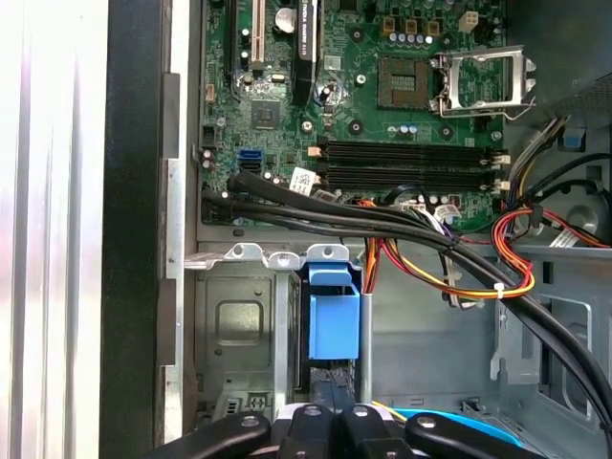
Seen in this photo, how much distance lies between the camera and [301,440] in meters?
0.092

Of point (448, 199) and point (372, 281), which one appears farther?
point (448, 199)

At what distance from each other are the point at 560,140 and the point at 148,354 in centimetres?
36.1

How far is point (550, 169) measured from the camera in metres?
0.323

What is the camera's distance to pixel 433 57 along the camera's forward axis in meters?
0.307

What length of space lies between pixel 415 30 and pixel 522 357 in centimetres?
26.3

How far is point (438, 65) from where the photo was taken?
306 mm

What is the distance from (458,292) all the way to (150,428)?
0.177 metres

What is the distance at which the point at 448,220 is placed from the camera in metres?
0.301

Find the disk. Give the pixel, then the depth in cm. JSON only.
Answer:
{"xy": [335, 319], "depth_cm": 15.6}

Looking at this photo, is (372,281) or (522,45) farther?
(522,45)

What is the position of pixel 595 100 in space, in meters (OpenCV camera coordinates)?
(0.207, -0.095, 0.267)

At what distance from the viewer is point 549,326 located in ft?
0.712

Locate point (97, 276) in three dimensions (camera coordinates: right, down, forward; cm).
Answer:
(-16.6, 3.4, 29.8)

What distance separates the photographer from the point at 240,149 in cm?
29.1

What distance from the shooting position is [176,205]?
5.54 inches

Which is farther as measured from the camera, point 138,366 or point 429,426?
point 138,366

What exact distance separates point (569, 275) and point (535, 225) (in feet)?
0.141
